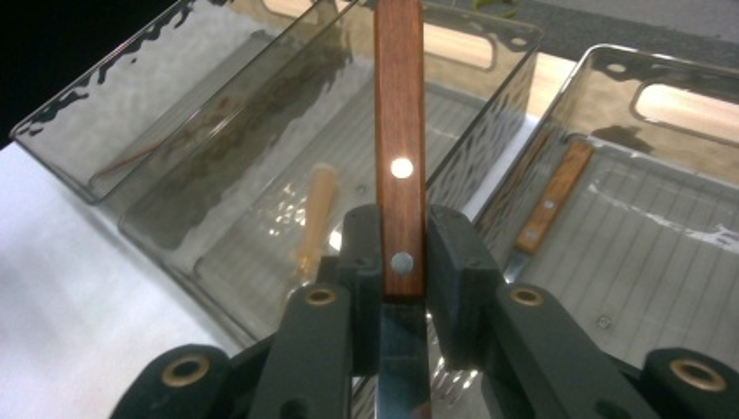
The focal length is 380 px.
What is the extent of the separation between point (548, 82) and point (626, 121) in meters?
0.082

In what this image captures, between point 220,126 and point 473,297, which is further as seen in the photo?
point 220,126

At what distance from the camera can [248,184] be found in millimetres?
307

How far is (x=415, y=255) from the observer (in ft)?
0.282

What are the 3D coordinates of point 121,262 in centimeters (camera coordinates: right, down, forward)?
(-20.7, 4.5, 31.5)

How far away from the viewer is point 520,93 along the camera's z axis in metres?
0.262

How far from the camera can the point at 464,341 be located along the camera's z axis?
0.072 metres

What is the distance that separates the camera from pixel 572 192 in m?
0.264

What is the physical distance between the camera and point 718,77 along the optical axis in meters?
0.205

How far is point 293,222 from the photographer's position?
29.9 centimetres

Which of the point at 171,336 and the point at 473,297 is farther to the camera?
the point at 171,336

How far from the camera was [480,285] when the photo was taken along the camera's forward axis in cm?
7.0

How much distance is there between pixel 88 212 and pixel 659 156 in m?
0.475

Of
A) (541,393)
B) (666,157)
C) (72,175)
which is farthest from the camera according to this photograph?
(72,175)

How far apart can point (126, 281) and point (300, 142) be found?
182 mm

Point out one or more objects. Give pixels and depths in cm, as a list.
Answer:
- pale wooden utensil [316,217]: 27.9 cm
- wooden-handled knife [398,131]: 9.1 cm

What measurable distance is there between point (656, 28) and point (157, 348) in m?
1.669

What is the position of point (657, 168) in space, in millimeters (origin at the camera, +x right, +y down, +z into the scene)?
(201, -28, 261)
